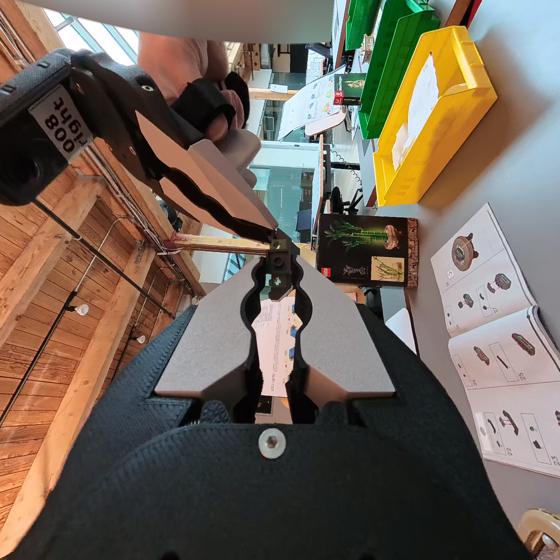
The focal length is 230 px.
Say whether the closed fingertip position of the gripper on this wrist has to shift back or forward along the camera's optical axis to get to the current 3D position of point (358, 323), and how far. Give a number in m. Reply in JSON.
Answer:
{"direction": "back", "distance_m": 0.067}

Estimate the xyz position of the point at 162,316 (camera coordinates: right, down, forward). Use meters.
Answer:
(-2.216, 0.693, 4.445)

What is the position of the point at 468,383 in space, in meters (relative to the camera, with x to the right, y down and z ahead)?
(0.334, 0.183, 0.417)

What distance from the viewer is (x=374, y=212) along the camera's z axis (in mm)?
2966

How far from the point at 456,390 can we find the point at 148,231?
3.70 metres

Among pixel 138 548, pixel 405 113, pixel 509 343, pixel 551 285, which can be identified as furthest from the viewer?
pixel 405 113

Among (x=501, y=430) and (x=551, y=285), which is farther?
(x=501, y=430)

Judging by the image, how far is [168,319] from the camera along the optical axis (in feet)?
14.59

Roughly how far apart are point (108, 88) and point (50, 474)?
12.048 ft

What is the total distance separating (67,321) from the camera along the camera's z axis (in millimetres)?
2612

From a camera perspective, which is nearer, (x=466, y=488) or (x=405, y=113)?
(x=466, y=488)

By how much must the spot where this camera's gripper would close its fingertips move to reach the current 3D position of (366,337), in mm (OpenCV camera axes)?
(30, 34, -73)

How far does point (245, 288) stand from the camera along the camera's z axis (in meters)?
0.10

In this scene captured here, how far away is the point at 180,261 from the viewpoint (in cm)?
409.5

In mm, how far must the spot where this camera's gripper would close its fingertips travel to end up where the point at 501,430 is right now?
456

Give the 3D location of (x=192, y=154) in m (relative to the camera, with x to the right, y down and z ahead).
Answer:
(-0.049, -0.070, 0.131)

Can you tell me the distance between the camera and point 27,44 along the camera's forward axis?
1662 mm

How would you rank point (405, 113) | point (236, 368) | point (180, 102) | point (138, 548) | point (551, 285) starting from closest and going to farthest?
point (138, 548), point (236, 368), point (180, 102), point (551, 285), point (405, 113)

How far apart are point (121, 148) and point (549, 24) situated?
0.58 m

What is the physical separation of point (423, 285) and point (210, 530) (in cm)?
65.9

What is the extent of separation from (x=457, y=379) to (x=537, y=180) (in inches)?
13.80

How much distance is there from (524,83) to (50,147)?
600 mm

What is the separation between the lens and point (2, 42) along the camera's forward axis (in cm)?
164.4

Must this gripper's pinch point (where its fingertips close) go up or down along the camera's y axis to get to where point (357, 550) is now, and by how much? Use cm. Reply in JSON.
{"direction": "down", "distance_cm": 5.8}

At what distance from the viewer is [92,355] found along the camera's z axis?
285.6cm

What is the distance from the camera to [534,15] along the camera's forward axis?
0.35m

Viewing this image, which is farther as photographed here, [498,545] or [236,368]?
[236,368]
